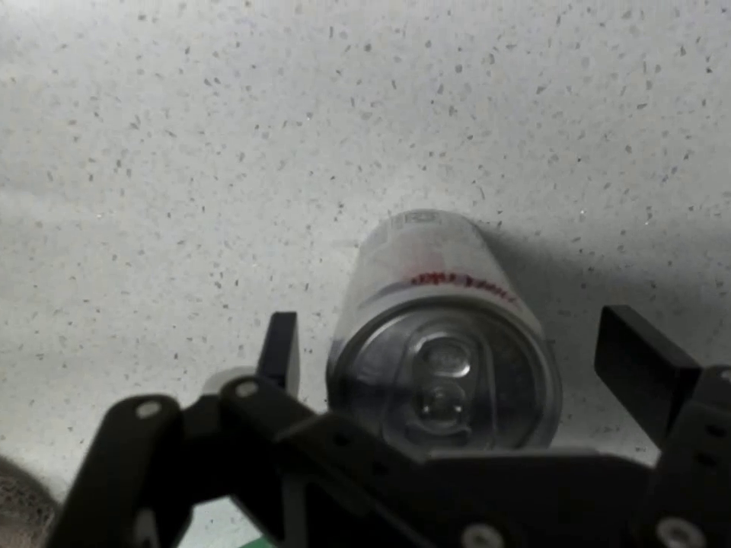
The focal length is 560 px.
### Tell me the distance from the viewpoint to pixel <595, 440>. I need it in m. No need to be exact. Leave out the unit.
0.25

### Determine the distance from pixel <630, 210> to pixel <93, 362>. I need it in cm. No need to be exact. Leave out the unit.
24

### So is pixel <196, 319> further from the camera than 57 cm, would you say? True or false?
False.

